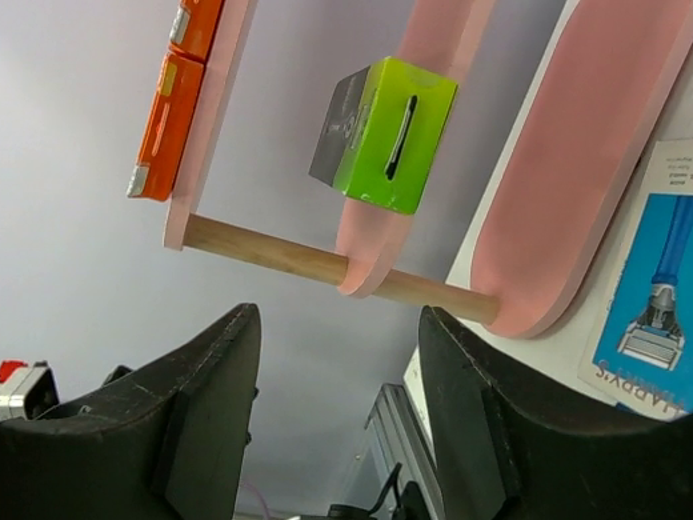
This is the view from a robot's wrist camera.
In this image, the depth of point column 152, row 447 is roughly 7.1 centimetres.
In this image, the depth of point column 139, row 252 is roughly 70.1 centimetres.
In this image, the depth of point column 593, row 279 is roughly 46.2 centimetres.
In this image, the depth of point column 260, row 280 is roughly 74.3 centimetres.
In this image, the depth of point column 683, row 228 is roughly 34.9 centimetres.
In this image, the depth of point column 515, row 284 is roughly 52.7 centimetres.
